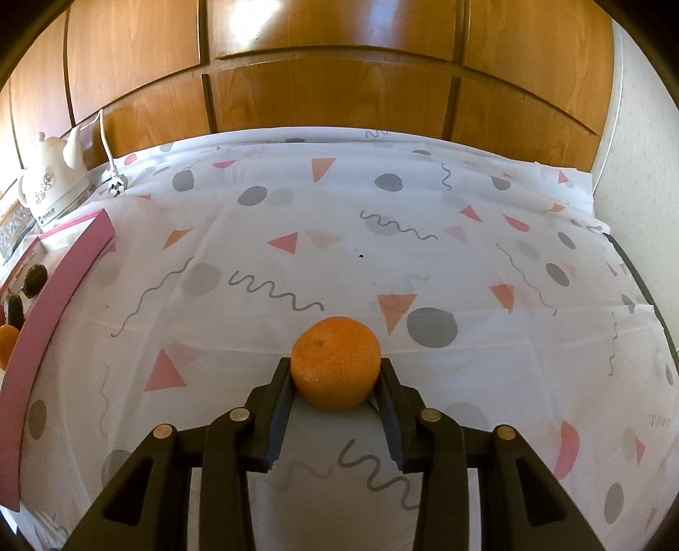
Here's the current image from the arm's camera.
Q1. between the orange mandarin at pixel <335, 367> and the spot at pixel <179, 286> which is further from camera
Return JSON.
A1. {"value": "spot at pixel <179, 286>"}

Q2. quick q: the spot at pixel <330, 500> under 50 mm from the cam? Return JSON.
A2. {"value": false}

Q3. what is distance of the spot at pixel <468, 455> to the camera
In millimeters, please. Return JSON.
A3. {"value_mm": 61}

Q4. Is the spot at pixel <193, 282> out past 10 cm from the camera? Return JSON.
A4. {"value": true}

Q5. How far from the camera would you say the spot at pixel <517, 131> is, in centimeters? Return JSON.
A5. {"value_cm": 29.6}

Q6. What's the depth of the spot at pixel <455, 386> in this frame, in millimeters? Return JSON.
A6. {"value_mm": 116}

